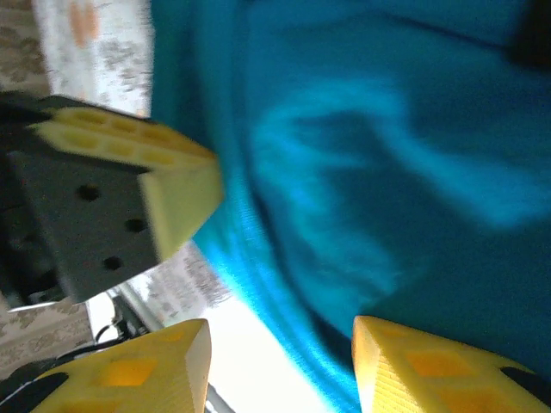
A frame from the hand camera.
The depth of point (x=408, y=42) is 0.081 m.
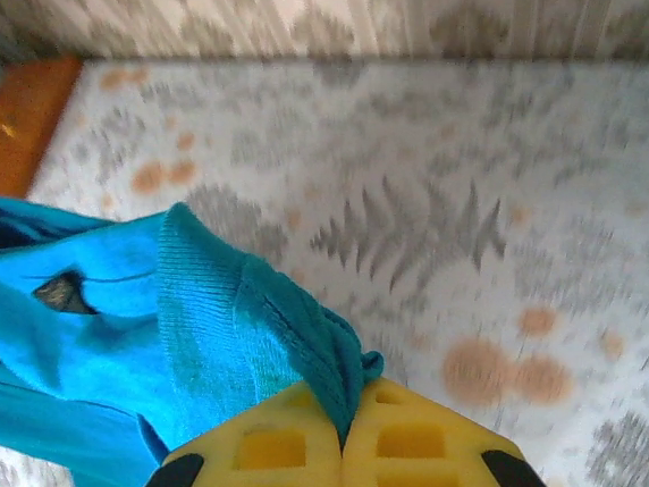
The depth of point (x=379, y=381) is 0.088 m.
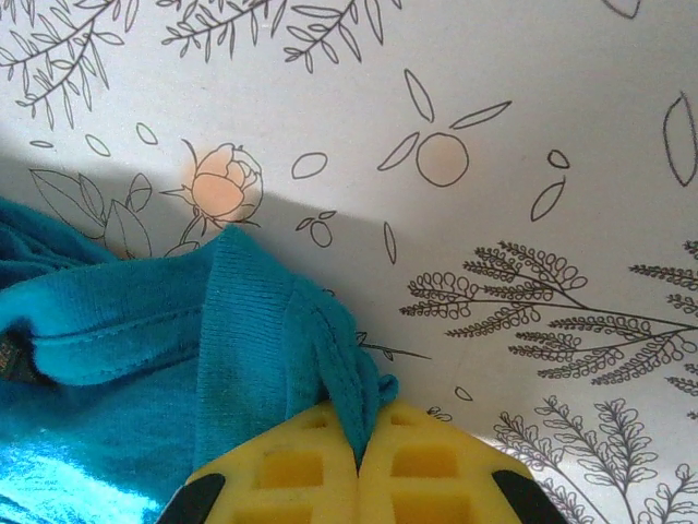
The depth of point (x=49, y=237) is 0.111 m.
